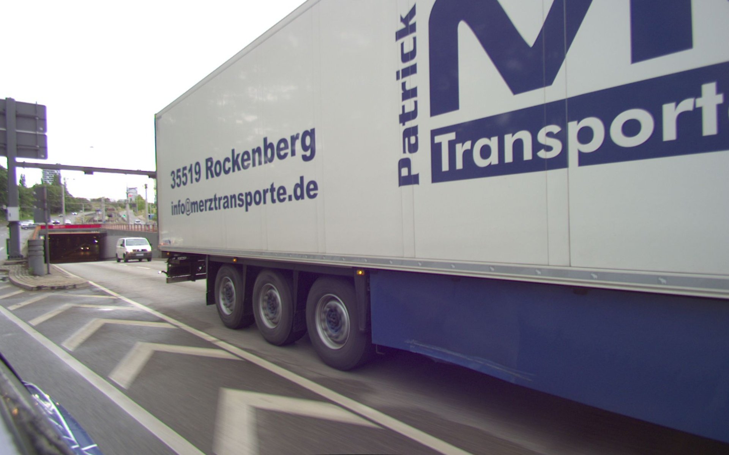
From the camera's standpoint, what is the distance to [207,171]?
6.17 meters

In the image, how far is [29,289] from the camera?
10.8 metres

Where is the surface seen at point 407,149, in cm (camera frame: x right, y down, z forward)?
(41, -62, 319)

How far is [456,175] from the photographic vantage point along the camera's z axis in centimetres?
289

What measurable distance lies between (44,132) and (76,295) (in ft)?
55.5

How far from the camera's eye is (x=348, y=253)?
3736 millimetres

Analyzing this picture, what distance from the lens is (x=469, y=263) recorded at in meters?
2.73

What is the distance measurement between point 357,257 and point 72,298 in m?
9.20

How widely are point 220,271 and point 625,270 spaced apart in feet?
18.3

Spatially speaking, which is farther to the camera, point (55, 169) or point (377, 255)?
point (55, 169)

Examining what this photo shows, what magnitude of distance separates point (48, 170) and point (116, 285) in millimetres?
14026

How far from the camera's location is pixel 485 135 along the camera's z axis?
2.69m

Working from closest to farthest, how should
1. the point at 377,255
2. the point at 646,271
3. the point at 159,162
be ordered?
the point at 646,271, the point at 377,255, the point at 159,162

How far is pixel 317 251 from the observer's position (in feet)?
13.6

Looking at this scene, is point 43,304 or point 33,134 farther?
point 33,134

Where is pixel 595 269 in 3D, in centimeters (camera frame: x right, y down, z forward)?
(137, 24, 220)

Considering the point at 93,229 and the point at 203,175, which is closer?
the point at 203,175

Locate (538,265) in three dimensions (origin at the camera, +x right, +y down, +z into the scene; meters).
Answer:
(1.12, 0.24, 2.37)

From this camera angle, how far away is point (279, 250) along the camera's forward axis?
15.3 feet

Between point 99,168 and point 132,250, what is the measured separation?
10.0 m

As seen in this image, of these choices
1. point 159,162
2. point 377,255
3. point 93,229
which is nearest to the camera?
point 377,255

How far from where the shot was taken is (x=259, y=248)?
500 centimetres

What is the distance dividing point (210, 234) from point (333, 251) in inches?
124
